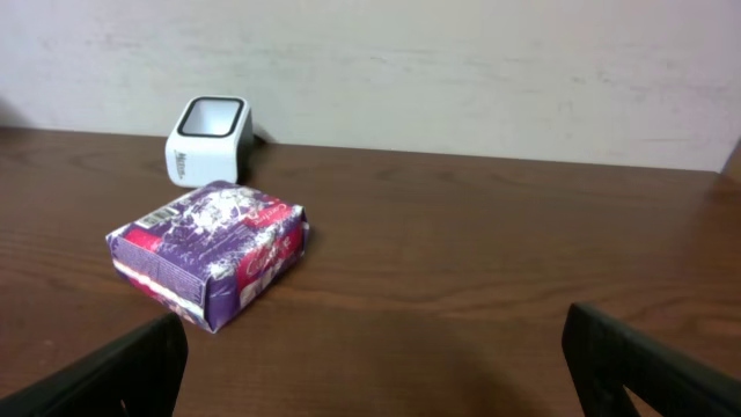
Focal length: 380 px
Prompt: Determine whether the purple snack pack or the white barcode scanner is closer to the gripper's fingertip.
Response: The purple snack pack

